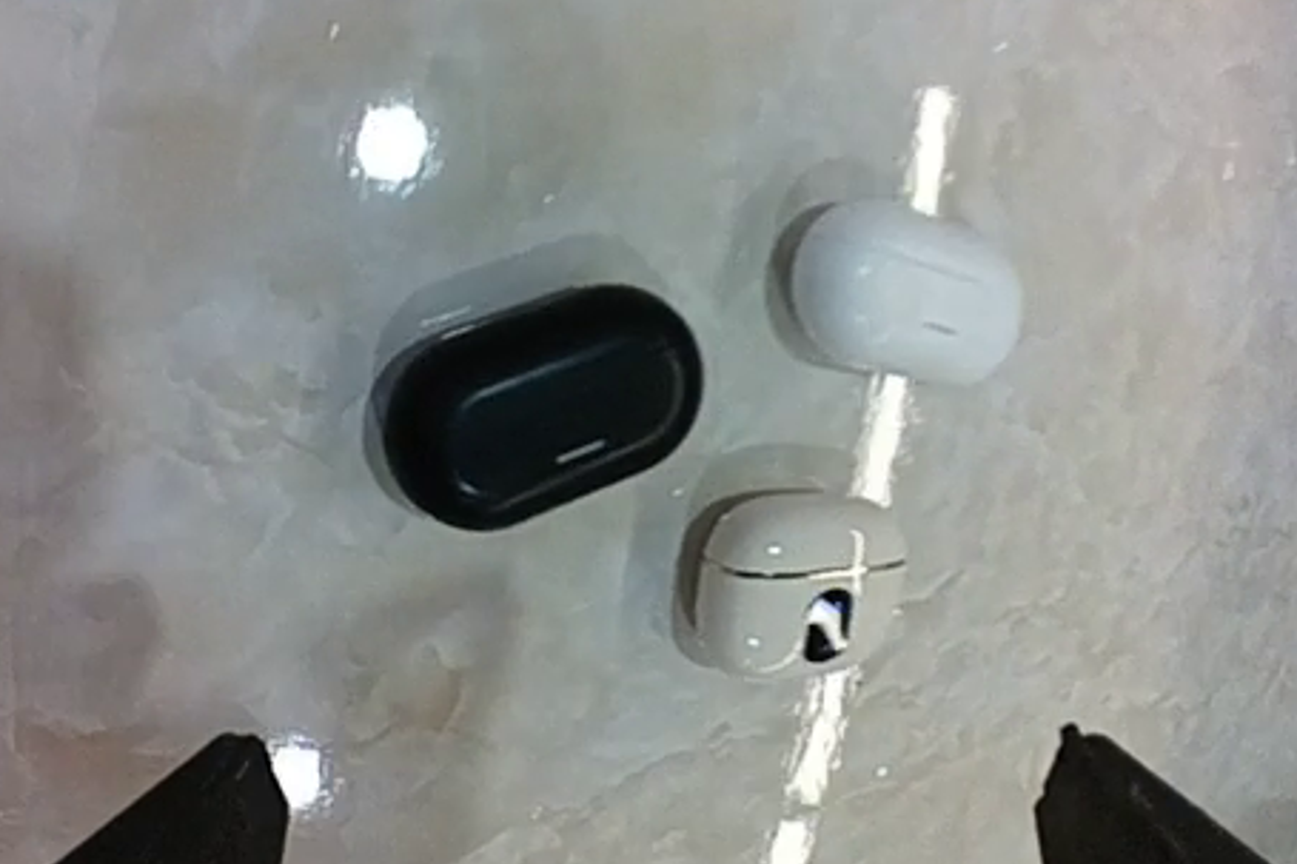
The object referred to as the black charging case is roughly 6.5 centimetres long.
The black charging case is approximately 3.9 centimetres in width.
The z-distance from the camera to the black charging case is 18.4 centimetres.
